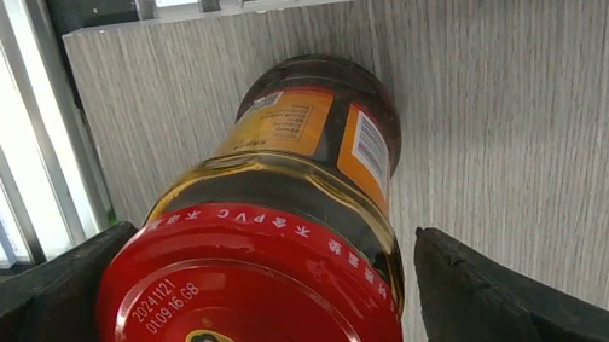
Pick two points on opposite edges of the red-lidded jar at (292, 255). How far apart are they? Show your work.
Real size ≈ 6.4 cm
Edge pixels: (115, 258), (399, 254)
Apparent size = sqrt((399 - 115)^2 + (258 - 254)^2) = 284 px
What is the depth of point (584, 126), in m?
0.20
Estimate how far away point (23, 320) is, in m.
0.08
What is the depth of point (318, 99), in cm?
17.3
